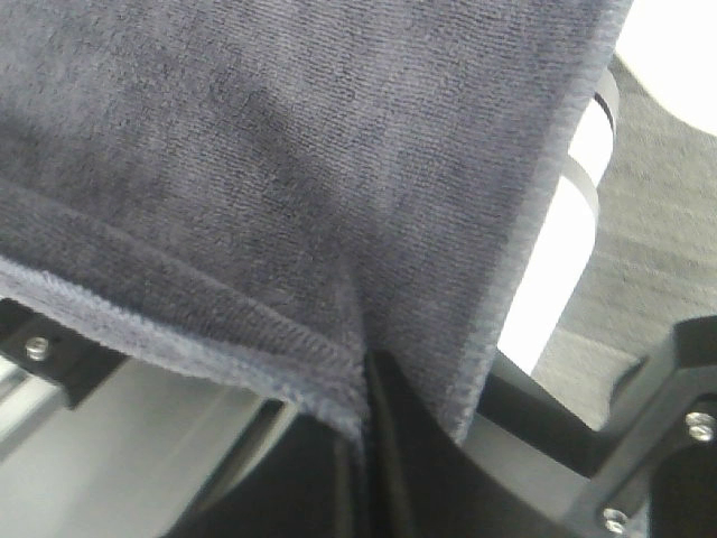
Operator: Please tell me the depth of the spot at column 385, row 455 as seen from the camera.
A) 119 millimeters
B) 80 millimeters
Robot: B
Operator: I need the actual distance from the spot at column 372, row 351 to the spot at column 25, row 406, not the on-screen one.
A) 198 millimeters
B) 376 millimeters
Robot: A
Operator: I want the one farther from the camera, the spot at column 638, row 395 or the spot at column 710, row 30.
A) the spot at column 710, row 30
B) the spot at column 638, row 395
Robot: B
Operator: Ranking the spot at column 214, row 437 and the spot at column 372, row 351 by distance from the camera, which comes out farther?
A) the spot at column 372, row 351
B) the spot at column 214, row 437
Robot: B
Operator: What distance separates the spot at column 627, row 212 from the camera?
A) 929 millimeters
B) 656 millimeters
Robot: A
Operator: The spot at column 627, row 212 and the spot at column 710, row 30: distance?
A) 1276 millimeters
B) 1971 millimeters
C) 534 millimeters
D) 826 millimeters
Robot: D
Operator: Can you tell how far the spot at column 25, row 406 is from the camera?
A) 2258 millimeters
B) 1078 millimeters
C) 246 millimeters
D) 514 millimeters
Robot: C
